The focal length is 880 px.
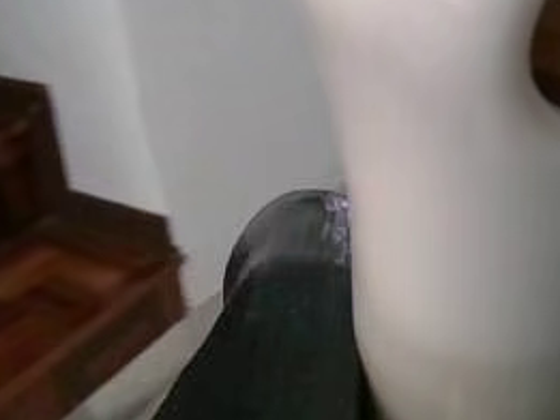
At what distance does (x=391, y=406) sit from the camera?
67 mm

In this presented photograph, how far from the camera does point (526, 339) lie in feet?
0.194

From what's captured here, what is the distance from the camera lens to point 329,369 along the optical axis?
0.063m

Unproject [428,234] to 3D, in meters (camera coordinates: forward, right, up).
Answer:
(0.057, 0.010, -0.002)

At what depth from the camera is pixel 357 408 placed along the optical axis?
0.208 feet

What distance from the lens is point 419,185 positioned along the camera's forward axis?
0.182ft

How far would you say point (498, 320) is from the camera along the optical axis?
0.058m

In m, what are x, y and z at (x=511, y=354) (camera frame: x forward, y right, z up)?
(0.060, 0.016, -0.010)

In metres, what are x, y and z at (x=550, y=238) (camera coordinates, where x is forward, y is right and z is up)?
(0.055, 0.017, -0.002)

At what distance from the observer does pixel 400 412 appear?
6.7cm

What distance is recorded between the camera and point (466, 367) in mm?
61

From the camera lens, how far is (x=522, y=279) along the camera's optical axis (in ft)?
0.185
